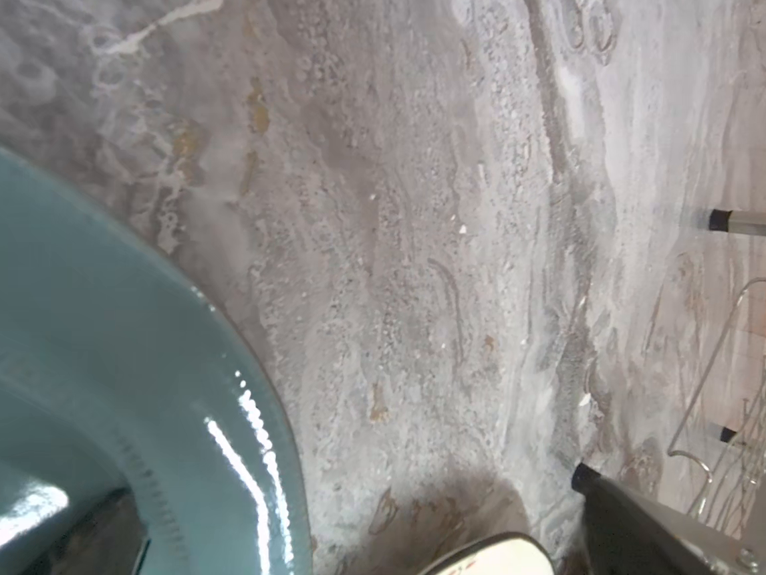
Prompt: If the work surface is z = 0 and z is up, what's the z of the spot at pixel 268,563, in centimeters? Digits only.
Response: 2

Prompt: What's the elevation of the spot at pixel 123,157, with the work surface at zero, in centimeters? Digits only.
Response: 0

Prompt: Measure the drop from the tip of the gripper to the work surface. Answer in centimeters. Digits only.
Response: 4

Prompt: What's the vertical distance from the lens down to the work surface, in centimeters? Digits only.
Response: 11

